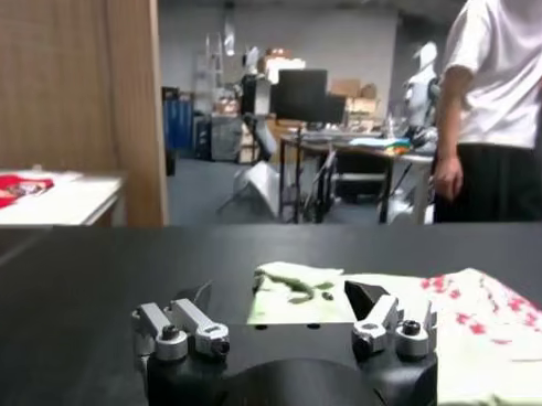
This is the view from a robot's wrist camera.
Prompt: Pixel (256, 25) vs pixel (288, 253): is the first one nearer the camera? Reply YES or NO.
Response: NO

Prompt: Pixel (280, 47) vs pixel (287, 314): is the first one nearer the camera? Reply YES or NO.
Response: NO

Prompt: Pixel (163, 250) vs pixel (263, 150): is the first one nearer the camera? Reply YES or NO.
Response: YES

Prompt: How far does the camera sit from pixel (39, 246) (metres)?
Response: roughly 0.550 meters

